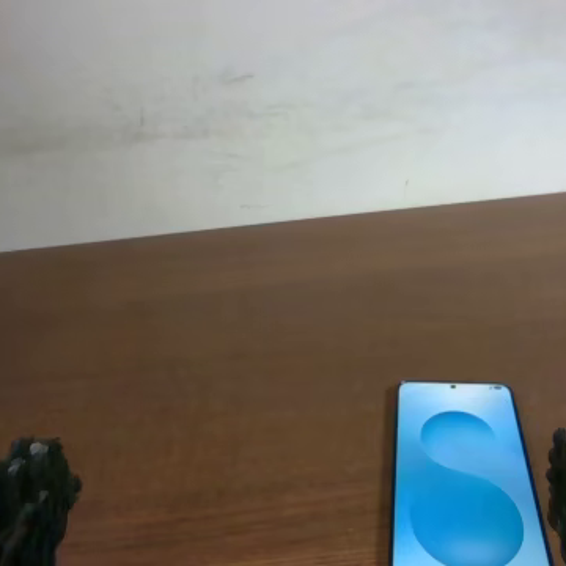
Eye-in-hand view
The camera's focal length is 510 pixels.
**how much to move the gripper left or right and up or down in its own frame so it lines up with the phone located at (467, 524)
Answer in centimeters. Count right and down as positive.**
(7.8, 14.9)

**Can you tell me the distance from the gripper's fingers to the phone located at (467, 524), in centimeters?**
19.9

